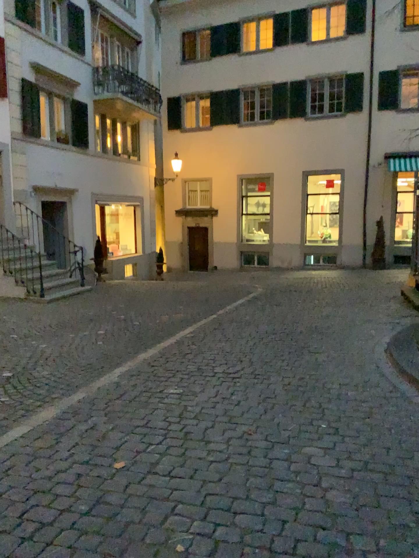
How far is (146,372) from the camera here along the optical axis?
475cm

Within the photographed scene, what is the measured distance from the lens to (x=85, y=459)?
9.40 ft

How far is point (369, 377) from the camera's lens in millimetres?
4422

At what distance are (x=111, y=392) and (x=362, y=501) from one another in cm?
243

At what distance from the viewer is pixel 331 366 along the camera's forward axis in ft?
15.7

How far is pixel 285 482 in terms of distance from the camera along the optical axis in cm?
259

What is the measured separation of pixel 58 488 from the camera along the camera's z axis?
8.34 ft

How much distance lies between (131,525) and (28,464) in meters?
0.93

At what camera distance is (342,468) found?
2725mm

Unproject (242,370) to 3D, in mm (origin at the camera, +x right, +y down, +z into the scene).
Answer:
(346, 1006, 4750)

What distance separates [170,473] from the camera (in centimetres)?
270

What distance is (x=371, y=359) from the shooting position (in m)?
4.94

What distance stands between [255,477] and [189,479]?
14.7 inches

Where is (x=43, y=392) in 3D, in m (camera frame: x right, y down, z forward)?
(-1.48, 1.07, 4.14)

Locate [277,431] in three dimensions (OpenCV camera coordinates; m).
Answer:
(0.48, 1.12, 3.26)
